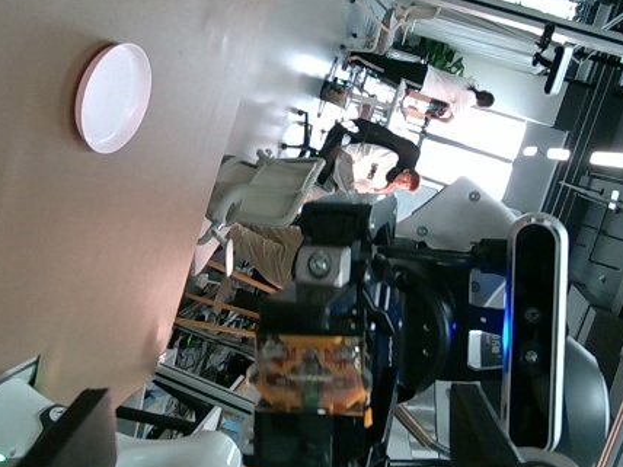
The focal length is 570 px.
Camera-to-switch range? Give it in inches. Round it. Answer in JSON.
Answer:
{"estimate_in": 9}
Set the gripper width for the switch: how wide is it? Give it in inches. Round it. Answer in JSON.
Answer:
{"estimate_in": 1}
